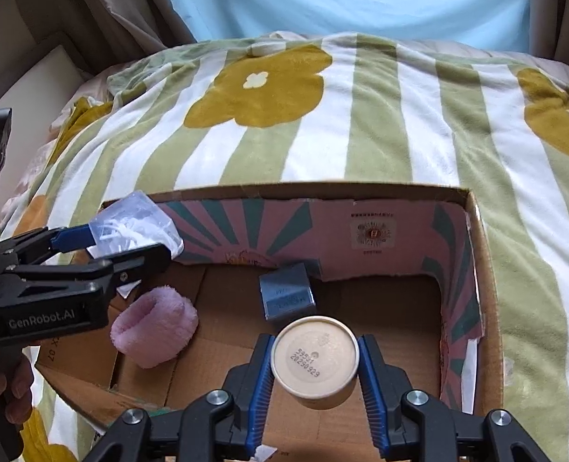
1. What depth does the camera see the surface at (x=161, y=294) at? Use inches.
8.7
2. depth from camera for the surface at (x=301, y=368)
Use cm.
9.7
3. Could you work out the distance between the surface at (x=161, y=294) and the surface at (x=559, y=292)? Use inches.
13.7
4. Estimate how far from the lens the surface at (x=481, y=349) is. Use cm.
9.6
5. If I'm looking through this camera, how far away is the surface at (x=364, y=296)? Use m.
0.219
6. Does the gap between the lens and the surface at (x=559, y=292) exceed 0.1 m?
yes
